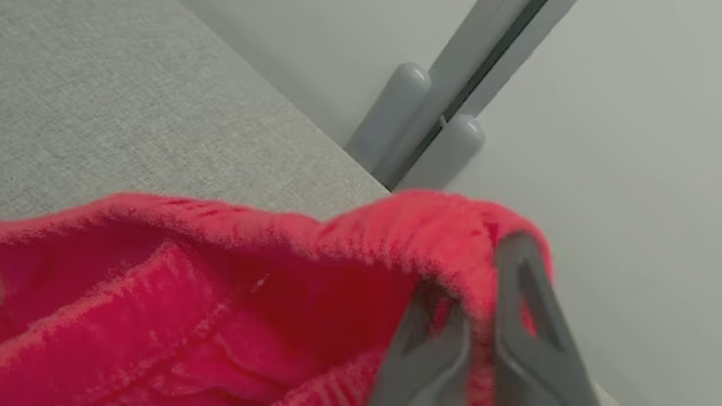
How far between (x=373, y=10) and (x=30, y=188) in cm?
41.8

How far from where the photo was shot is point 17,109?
249 millimetres

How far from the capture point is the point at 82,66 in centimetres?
27.7

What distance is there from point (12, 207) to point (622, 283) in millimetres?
515

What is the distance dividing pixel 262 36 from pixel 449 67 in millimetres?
217

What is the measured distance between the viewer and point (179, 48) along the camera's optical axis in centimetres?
31.5

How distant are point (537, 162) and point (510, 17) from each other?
0.14 metres

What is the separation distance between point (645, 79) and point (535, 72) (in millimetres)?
94

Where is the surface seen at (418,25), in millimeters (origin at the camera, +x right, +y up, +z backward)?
(52, 162, -576)

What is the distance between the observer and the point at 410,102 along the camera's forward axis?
0.61m

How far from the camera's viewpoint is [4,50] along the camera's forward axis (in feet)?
0.86

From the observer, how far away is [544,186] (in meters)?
0.58

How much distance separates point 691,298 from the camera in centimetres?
54.7

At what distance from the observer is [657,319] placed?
58.1 cm

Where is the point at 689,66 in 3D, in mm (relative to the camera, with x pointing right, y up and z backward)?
(249, 105, -450)

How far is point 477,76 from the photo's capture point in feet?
1.90

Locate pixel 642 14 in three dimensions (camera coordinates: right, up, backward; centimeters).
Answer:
(21.3, 14.4, -45.3)
